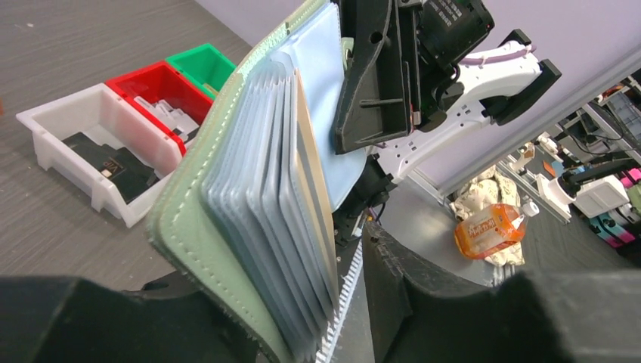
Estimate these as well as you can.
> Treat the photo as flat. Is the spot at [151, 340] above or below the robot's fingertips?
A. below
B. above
A
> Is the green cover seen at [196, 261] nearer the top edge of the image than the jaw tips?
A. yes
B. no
B
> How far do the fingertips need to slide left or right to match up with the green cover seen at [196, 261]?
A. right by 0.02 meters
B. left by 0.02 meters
B
